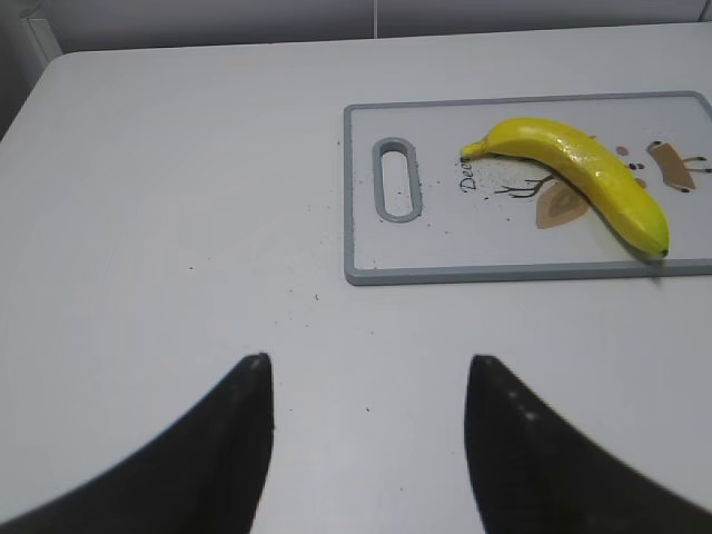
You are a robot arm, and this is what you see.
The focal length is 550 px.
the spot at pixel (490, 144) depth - 49.0 cm
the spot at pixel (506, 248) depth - 43.2 cm
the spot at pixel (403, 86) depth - 58.4 cm
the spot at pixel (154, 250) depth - 44.4 cm
